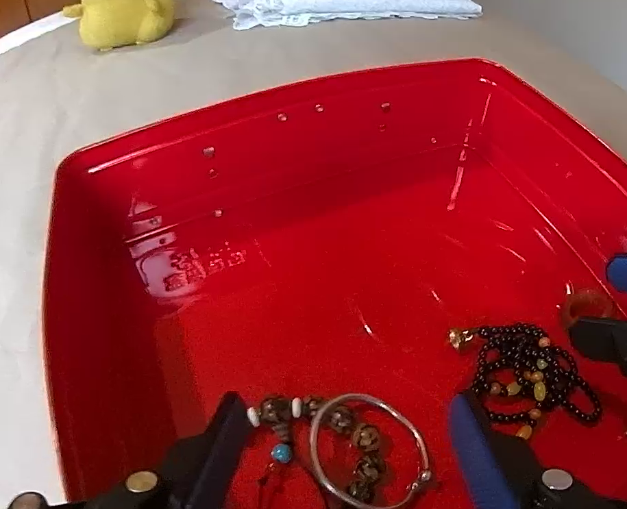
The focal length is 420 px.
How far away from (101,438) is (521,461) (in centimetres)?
12.2

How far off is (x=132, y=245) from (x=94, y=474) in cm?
14.0

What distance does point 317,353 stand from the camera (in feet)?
0.57

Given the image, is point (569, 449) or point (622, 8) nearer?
point (569, 449)

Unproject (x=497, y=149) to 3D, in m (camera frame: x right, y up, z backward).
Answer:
(0.115, 0.069, -0.243)

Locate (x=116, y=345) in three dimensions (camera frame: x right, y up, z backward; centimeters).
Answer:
(-8.9, -3.9, -17.0)

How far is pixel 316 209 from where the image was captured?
9.14 inches

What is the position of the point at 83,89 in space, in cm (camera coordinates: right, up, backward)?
(-24.1, 17.5, -36.7)

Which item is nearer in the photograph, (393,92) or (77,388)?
(77,388)

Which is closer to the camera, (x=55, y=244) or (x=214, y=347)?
(x=55, y=244)

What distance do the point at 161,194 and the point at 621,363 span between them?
0.709 ft

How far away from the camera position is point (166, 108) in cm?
32.0

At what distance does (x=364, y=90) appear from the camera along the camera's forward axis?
0.702 ft

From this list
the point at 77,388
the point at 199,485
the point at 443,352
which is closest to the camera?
the point at 199,485

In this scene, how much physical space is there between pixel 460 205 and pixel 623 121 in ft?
0.88

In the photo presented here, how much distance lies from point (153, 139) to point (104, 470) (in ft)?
0.47

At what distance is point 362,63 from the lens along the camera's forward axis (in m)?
0.37

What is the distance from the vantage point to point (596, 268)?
194 millimetres

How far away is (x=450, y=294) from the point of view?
0.19 meters

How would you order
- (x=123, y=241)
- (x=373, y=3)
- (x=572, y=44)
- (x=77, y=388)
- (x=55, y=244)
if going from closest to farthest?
(x=77, y=388) < (x=55, y=244) < (x=123, y=241) < (x=373, y=3) < (x=572, y=44)

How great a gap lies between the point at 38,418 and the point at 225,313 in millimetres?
105

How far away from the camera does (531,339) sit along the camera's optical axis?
16.5cm

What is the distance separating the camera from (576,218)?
0.20m
